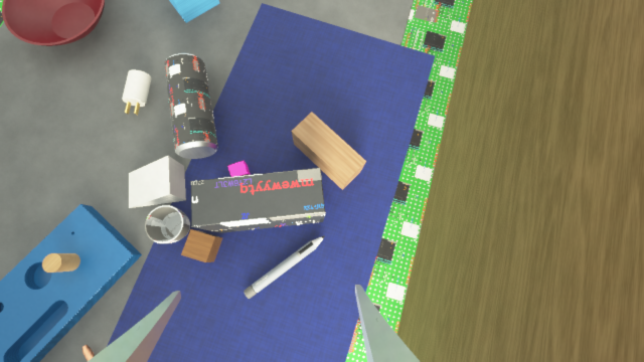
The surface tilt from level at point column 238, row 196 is 0°.
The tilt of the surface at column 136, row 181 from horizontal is 33°.
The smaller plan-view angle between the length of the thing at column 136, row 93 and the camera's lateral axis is 86°.
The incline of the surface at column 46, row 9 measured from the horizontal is 41°.
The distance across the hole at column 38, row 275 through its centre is 3.2 cm.
